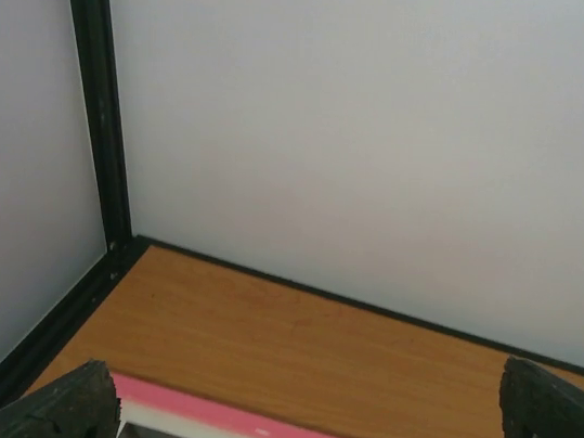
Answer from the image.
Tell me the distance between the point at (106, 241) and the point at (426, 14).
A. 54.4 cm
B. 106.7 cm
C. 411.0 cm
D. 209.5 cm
A
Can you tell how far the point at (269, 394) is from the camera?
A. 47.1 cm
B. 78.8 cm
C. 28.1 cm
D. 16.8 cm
A
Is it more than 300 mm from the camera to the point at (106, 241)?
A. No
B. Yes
B
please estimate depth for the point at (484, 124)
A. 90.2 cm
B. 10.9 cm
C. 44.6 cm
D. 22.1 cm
C
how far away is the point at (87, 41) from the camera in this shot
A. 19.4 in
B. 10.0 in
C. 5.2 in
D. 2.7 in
A
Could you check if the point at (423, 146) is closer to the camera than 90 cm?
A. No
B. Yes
B
